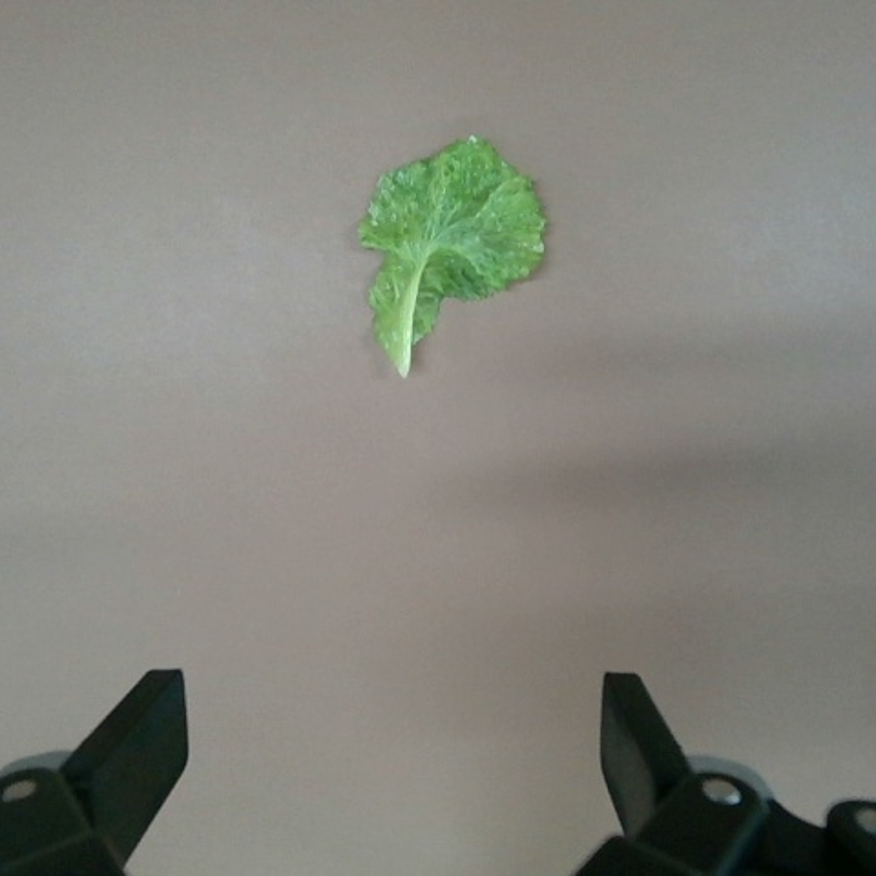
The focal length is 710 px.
[INFO] the leaf @ 455,218 lateral side relative to the gripper: right
[INFO] the leaf @ 455,218 along-axis offset from the jaw tips (cm): 35.7
